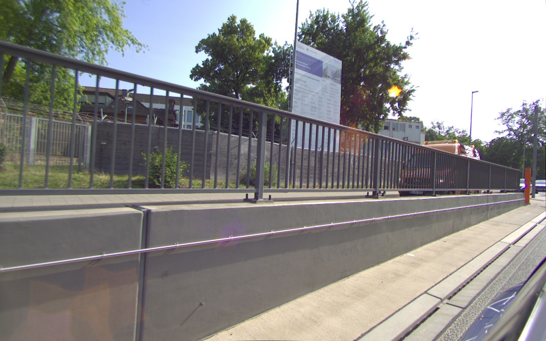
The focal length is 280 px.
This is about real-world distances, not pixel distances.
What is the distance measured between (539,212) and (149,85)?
44.2 feet

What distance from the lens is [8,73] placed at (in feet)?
5.66

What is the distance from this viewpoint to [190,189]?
2.49m

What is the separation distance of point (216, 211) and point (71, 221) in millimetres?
2821

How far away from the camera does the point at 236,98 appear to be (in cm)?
277

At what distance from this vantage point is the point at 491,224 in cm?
751

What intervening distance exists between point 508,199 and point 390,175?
326 inches

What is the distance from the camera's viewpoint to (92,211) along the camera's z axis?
5841 mm

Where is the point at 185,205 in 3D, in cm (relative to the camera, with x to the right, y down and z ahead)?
(-231, 101, 777)

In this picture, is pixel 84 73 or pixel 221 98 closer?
pixel 84 73

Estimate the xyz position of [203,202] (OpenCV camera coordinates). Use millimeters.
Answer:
(-1937, 992, 8278)

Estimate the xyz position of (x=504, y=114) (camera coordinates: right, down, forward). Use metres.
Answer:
(64.00, -13.78, 76.84)

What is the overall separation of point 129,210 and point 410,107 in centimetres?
2746

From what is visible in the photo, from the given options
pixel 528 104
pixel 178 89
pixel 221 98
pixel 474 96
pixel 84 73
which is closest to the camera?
pixel 84 73

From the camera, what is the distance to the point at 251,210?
692 cm

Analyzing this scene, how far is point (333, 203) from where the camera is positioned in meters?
9.51

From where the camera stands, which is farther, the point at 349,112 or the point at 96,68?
the point at 349,112

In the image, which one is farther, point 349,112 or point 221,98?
point 349,112

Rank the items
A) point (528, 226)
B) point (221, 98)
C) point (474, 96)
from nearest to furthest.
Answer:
point (221, 98) → point (528, 226) → point (474, 96)

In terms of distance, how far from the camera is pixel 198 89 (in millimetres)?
2484

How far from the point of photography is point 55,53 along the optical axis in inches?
71.6

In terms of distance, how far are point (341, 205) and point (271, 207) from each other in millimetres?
2449

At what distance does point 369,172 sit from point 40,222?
5217mm
